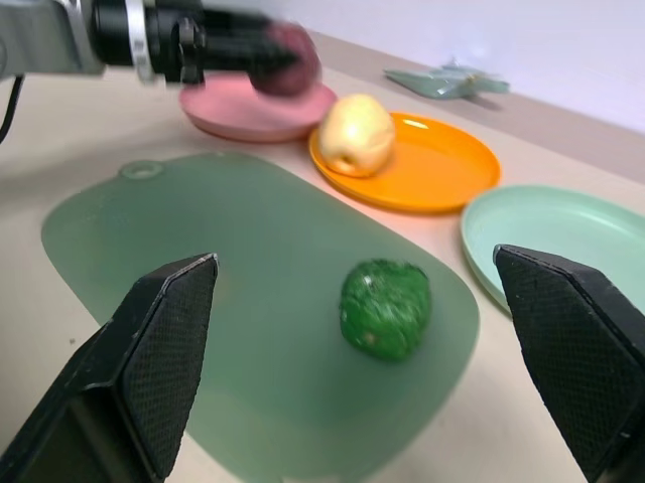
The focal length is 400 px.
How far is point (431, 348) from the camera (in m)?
0.245
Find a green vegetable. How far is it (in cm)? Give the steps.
Position in the image: (384, 307)
Edges: (377, 358), (391, 261)
Size in pixels = √((391 - 377)² + (358 - 261)²) = 98 px
Real size ≈ 5.6 cm
Distance from the camera = focal length × real size / size in pixels = 400 × 5.6 / 98 = 22.9 cm
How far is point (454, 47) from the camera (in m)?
0.696
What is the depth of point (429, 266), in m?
0.303
